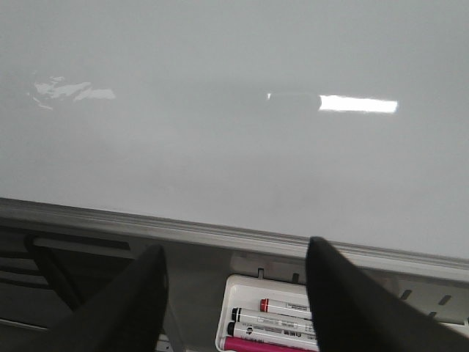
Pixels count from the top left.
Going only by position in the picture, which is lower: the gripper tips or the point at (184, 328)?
the point at (184, 328)
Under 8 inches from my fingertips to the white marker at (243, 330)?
no
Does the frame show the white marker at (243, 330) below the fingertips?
yes
